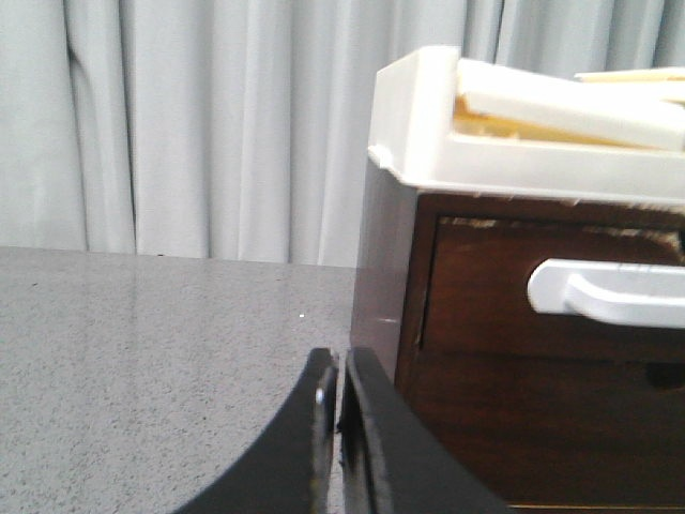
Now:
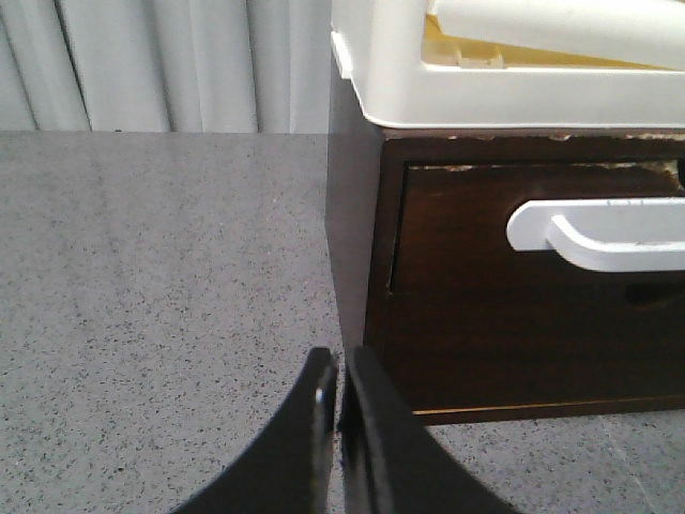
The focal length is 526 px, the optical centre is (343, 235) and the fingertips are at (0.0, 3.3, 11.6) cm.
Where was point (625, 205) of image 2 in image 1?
[634, 271]
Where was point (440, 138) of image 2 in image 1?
[466, 195]
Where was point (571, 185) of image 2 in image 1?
[583, 249]
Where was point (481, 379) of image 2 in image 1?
[509, 466]
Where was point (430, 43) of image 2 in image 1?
[459, 119]
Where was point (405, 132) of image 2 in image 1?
[436, 189]
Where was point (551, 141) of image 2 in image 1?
[562, 206]
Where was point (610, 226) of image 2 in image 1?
[622, 286]
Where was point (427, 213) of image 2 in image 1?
[455, 267]
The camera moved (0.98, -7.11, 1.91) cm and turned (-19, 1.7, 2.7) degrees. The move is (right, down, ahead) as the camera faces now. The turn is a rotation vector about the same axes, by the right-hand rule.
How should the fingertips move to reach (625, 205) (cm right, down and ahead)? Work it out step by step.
Match in image 1: (634, 271)
Lens distortion: small
With the camera's turn undone = (634, 271) rotated by (19, -1.7, -2.7) degrees = (621, 80)
Disparity in y = 80 − 205 = -125 px
Pixels from centre = 80 − 235 = -155 px
Depth = (focal length × move down − pixels from centre × move ahead) ÷ disparity = (526 × (-7.11) − (-155) × 1.91) ÷ (-125) = (-3739.86 − (-296.05)) ÷ (-125) = -3443.81 ÷ (-125) = 27.6 cm
Right of the camera = (x − centre x) × depth ÷ focal length = (625 − 343) × 27.6 ÷ 526 = 14.8 cm
Down from the camera = (y − centre y) × depth ÷ focal length = (205 − 235) × 27.6 ÷ 526 = -1.6 cm
From the fingertips = (right, down, depth) − fingertips = (14.8, -1.6, 27.6) − (0.0, 3.3, 11.6) = (14.8, -4.9, 16.0) cm
Would the fingertips close on that exact spot? no
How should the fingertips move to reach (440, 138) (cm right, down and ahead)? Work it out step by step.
Match in image 1: (466, 195)
Lens distortion: small
With the camera's turn undone = (466, 195) rotated by (19, -1.7, -2.7) degrees = (453, 3)
Disparity in y = 3 − 138 = -135 px
Pixels from centre = 3 − 235 = -232 px
Depth = (focal length × move down − pixels from centre × move ahead) ÷ disparity = (526 × (-7.11) − (-232) × 1.91) ÷ (-135) = (-3739.86 − (-443.12)) ÷ (-135) = -3296.74 ÷ (-135) = 24.4 cm
Right of the camera = (x − centre x) × depth ÷ focal length = (440 − 343) × 24.4 ÷ 526 = 4.5 cm
Down from the camera = (y − centre y) × depth ÷ focal length = (138 − 235) × 24.4 ÷ 526 = -4.5 cm
From the fingertips = (right, down, depth) − fingertips = (4.5, -4.5, 24.4) − (0.0, 3.3, 11.6) = (4.5, -7.8, 12.8) cm
Would the fingertips close on that exact spot? no
